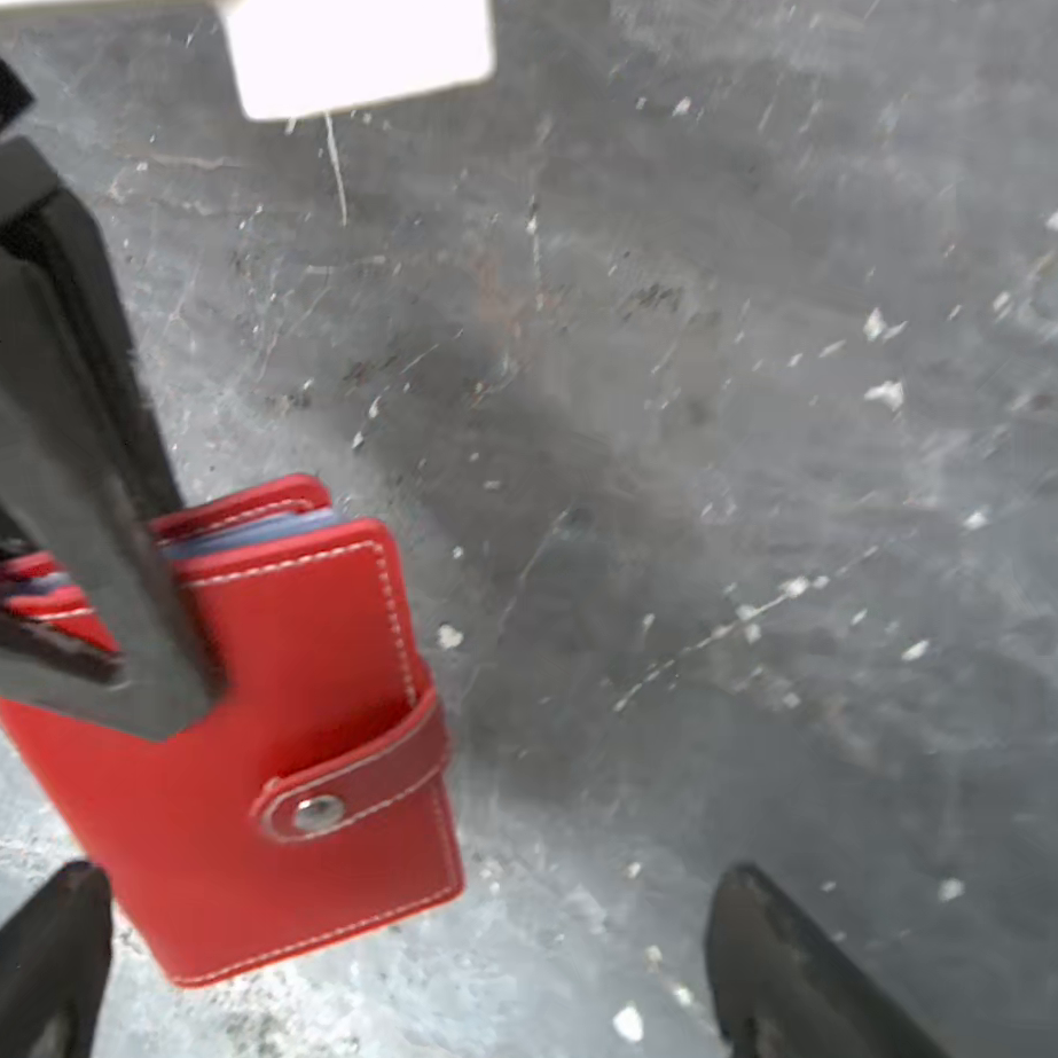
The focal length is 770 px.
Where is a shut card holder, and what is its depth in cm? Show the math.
Pixel: (195, 820)
Opposite edges: (48, 797), (430, 671)
Size in pixels = √((430 - 48)² + (797 - 671)²) = 402 px
Physical size ≈ 7.5 cm
Distance from the camera = focal length × physical size / size in pixels = 770 × 7.5 / 402 = 14.4 cm
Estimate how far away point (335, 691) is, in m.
0.14
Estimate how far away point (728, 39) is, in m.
0.32
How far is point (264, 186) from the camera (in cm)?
33.1
